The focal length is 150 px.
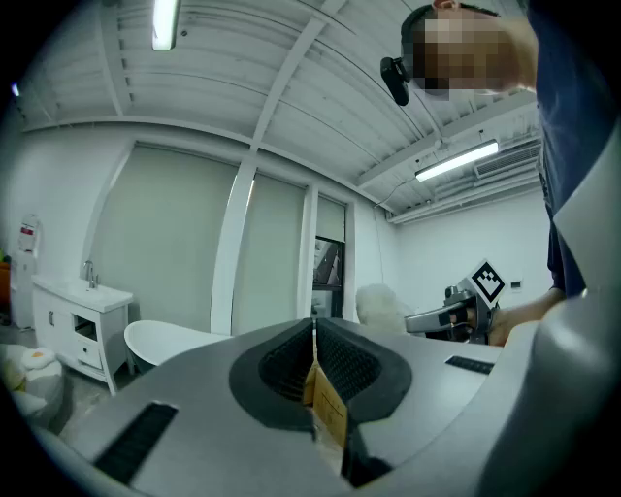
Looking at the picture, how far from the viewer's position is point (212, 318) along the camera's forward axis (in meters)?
1.174

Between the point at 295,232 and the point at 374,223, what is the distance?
1603 mm

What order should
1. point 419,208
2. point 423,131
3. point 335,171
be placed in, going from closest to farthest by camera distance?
point 423,131 < point 335,171 < point 419,208

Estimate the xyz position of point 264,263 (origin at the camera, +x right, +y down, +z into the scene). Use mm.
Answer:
(-541, 174, 1675)

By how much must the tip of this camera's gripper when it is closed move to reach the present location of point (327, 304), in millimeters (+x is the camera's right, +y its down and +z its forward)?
(275, 872, 2230)

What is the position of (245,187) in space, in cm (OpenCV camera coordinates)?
(-75.7, -70.7, 154.3)

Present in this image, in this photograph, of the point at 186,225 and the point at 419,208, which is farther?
the point at 419,208

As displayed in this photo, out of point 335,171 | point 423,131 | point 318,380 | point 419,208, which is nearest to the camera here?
point 318,380

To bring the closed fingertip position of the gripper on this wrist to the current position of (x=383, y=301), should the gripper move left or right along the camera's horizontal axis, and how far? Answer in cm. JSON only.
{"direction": "right", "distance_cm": 11.1}

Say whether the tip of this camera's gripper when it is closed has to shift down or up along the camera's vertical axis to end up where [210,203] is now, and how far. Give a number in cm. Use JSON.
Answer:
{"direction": "up", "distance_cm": 56.8}

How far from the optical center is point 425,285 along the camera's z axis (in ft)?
7.934

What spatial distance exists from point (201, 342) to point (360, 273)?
2218 mm

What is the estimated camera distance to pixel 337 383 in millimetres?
69

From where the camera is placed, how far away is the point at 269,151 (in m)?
1.696

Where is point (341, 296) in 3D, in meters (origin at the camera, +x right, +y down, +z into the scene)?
(0.505, 0.789, 2.323)

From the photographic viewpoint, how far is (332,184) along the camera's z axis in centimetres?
219.9

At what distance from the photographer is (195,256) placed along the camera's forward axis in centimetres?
129.6

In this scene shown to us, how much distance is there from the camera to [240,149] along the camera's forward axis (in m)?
1.493

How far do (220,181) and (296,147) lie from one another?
1055 mm

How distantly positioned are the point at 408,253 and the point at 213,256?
11.284 ft

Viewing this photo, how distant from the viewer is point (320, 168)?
1883 mm

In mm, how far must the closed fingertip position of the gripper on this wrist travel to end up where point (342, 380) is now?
49

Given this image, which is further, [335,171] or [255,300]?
[335,171]

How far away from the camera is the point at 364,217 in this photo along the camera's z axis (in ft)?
8.246

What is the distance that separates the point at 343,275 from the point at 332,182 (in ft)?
4.966

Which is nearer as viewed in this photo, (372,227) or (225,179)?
(225,179)

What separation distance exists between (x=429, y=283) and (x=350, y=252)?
178.2cm
